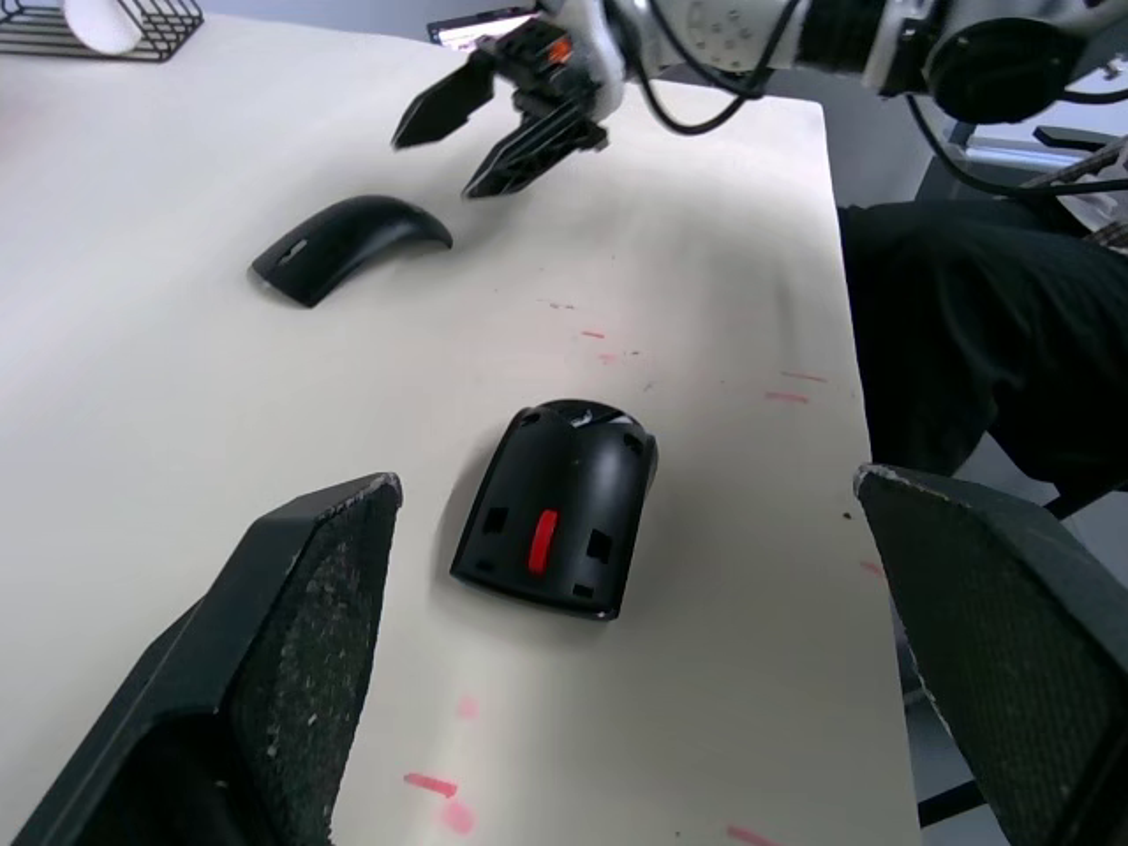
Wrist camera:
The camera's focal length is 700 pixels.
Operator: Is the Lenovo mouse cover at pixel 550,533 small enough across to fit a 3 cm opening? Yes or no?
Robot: No
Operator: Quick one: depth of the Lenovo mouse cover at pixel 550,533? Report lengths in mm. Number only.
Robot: 229
